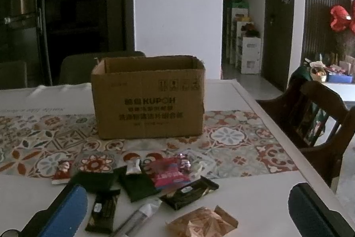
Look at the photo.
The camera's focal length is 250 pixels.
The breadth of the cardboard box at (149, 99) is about 23 centimeters.
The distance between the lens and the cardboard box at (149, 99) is 49 centimeters.
